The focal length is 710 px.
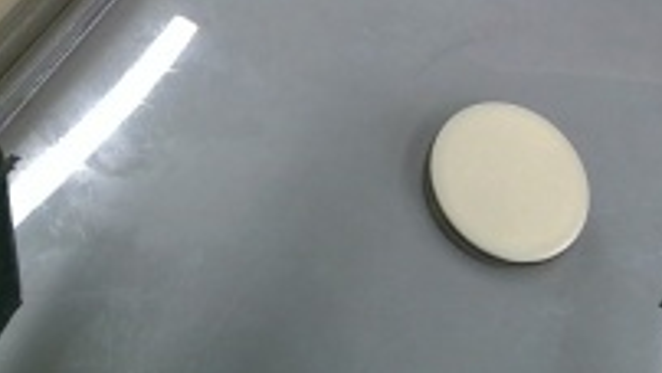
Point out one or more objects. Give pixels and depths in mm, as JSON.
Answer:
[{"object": "small pale disc", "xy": [503, 181], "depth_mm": 151}]

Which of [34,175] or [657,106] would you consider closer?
[34,175]

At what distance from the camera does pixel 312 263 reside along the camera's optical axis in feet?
0.455

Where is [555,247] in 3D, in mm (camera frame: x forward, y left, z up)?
(149, -45, -12)

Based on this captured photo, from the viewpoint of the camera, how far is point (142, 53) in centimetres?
14.3

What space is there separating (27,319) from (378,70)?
87 mm

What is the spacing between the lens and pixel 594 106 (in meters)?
0.170

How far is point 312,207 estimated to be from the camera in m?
0.142

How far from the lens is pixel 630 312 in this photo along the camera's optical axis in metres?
0.154

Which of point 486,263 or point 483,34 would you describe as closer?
point 486,263

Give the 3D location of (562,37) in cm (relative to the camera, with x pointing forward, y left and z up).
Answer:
(17.5, -5.6, 3.6)

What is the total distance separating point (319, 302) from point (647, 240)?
7.6 centimetres

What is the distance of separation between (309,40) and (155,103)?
0.122 ft

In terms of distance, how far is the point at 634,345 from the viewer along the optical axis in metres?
0.152

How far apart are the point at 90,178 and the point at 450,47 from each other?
8.6 centimetres

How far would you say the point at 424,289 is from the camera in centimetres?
14.3

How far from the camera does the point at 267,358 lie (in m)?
0.130

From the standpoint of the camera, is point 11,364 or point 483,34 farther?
point 483,34
